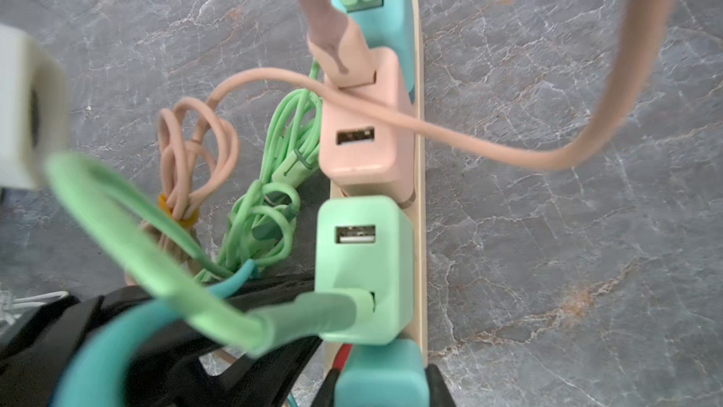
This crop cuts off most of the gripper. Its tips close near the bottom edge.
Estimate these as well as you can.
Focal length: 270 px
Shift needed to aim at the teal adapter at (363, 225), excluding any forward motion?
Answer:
0.5 centimetres to the left, 5.4 centimetres up
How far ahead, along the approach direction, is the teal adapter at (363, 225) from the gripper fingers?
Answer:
1.0 centimetres
